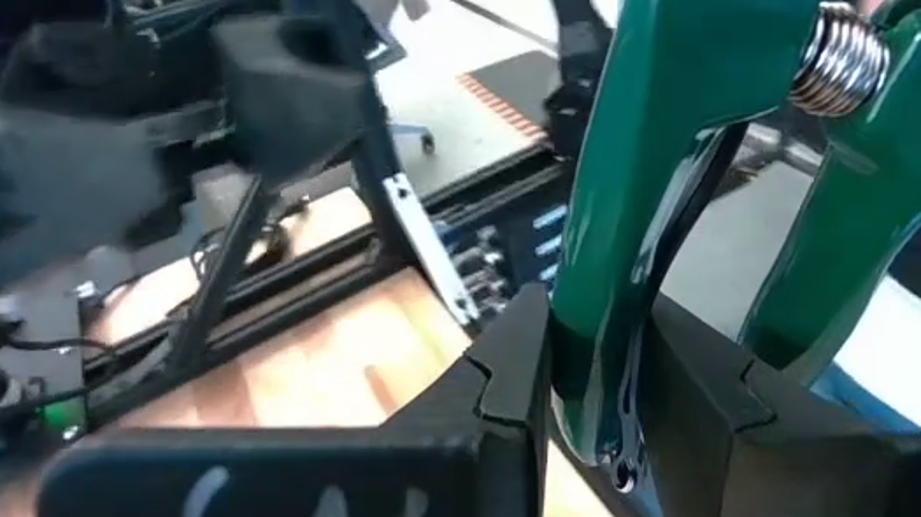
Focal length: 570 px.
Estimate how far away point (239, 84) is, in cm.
19.2
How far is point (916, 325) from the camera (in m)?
0.498
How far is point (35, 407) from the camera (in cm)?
45.9
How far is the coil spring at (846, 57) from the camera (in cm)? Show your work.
True size: about 1.3 cm
Endpoints: (826, 116), (861, 15)
Size in pixels = sqrt((861 - 826)^2 + (116 - 15)^2) = 107 px
Depth = focal length * true size / size in pixels = 570 * 1.3 / 107 = 6.9 cm
